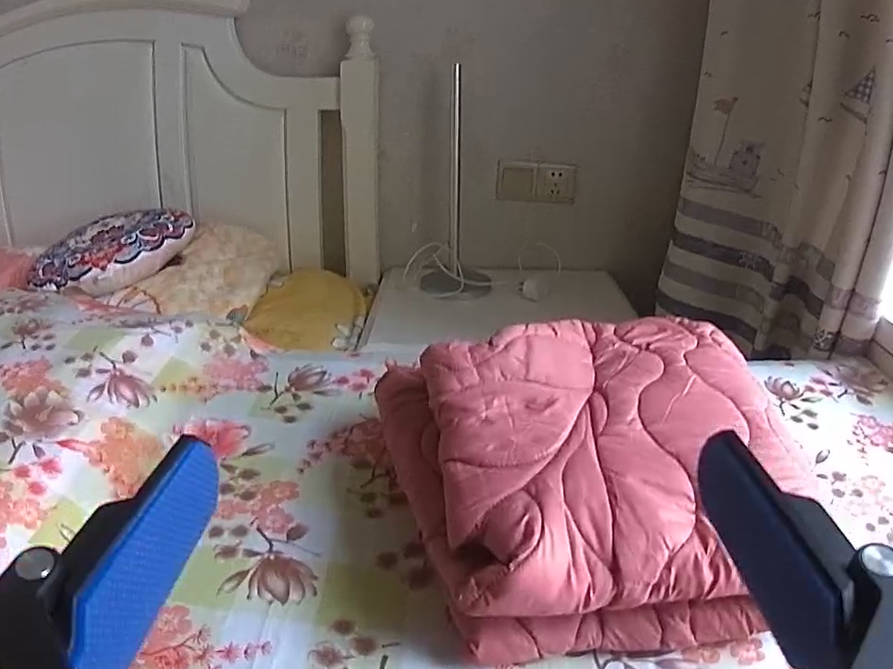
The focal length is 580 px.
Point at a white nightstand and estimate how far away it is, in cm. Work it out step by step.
Position in the image: (405, 318)
Edge pixels: (370, 311), (629, 303)
Apparent size = sqrt((629 - 370)^2 + (311 - 303)^2) = 259 px
Actual size ≈ 49.9 cm
Depth = focal length * actual size / apparent size = 580 * 49.9 / 259 = 111.7 cm
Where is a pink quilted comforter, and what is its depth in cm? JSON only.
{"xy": [546, 449], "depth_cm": 25.7}
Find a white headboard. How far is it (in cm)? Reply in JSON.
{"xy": [95, 101], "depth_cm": 112.0}
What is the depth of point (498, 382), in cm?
30.0
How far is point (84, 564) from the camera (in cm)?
6.4
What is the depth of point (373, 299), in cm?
116.5
